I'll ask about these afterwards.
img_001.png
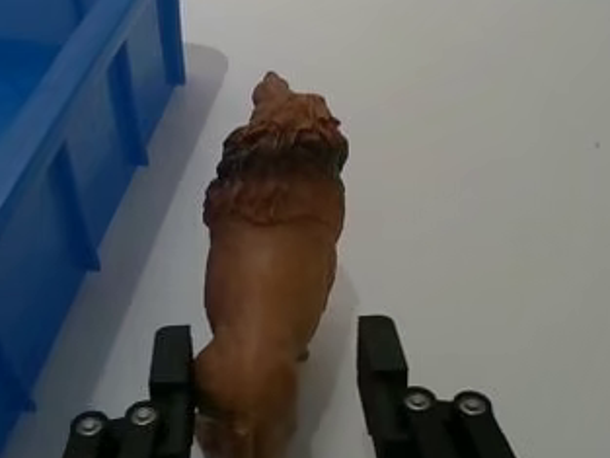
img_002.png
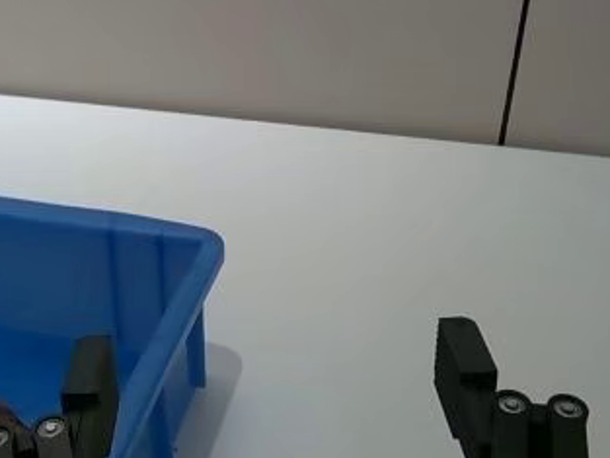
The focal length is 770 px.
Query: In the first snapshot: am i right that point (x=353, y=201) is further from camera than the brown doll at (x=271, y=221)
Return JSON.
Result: {"answer": true}
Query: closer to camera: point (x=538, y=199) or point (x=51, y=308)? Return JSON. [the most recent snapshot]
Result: {"answer": "point (x=51, y=308)"}
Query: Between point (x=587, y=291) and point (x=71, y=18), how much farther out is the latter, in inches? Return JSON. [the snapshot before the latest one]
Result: {"answer_in": 2.1}
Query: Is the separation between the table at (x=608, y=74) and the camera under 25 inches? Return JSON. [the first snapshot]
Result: {"answer": true}
